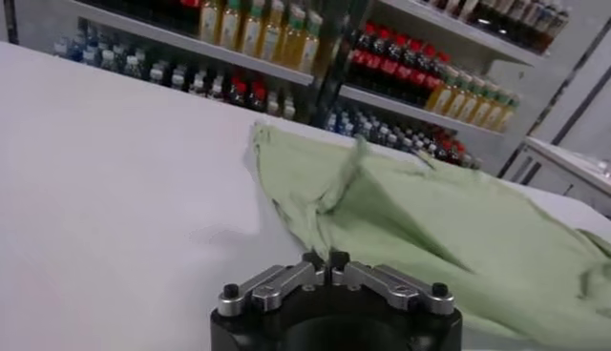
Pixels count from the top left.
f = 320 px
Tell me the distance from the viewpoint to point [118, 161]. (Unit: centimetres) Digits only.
30.1

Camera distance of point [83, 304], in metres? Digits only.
0.186

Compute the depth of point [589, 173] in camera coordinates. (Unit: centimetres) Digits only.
109.0

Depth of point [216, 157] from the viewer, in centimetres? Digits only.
36.4

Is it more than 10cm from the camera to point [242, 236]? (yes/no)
yes

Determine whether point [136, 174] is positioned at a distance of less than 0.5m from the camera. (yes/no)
yes

